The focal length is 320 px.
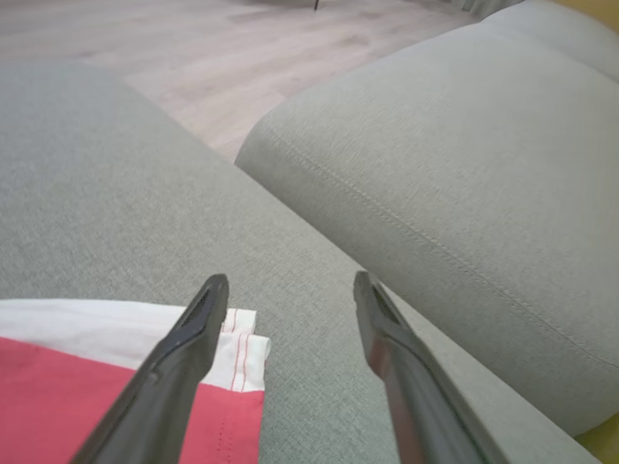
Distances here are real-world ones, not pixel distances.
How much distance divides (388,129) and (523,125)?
0.276 meters

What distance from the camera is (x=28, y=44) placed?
42.94 inches

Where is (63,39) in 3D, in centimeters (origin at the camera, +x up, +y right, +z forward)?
(73.7, -93.5, 117.1)

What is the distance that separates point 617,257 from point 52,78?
0.695m

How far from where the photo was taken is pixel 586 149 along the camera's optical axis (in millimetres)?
569

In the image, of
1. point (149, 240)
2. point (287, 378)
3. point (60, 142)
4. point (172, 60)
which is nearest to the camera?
point (287, 378)

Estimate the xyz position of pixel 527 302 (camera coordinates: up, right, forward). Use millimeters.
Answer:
(-72, 222, 332)

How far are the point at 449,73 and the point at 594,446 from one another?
0.638 m

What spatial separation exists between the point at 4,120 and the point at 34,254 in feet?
0.615

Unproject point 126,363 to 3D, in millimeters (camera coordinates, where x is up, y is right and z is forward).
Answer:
(-71, -100, 161)

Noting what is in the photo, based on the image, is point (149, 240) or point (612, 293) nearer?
point (149, 240)

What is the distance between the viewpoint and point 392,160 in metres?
0.413

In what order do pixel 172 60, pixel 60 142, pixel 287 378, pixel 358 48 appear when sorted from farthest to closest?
pixel 358 48
pixel 172 60
pixel 60 142
pixel 287 378

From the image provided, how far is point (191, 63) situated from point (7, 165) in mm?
1191

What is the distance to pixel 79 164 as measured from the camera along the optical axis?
259 mm

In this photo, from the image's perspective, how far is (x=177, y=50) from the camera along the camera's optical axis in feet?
4.255

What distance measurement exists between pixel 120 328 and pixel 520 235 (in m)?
0.399

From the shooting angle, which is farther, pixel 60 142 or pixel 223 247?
pixel 60 142

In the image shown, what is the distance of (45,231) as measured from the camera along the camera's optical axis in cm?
20.5

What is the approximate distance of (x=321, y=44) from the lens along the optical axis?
1.692 m

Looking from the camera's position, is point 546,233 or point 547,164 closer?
point 546,233

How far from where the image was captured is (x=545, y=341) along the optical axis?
32.5 centimetres

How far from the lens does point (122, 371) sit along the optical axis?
155mm
